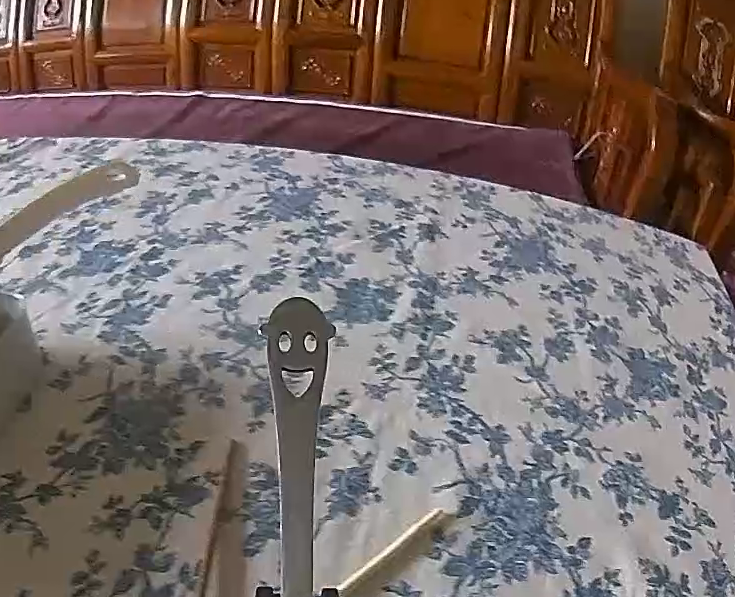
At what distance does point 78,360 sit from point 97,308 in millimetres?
62

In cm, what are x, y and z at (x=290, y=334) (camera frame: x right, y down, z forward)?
(-2.1, 1.0, 17.1)

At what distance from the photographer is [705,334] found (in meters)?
0.51

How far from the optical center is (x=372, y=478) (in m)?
0.34

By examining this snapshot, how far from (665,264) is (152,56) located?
122.2 cm

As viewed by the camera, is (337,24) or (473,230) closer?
(473,230)

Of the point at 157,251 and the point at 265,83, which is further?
the point at 265,83

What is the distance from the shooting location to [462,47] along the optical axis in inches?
48.18

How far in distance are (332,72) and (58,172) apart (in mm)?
772

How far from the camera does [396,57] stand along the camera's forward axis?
1.26m

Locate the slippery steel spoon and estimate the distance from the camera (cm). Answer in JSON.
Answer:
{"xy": [297, 484], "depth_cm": 14.1}

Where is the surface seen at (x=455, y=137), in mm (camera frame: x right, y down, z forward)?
(168, -310, 1137)

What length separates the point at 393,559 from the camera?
292 mm

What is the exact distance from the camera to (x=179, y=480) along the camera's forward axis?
12.58 inches

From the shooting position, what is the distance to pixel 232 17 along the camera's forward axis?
128.4 cm

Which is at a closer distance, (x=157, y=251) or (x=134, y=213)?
(x=157, y=251)

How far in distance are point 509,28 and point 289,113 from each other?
49.0 centimetres

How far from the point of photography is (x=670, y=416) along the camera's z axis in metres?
0.41
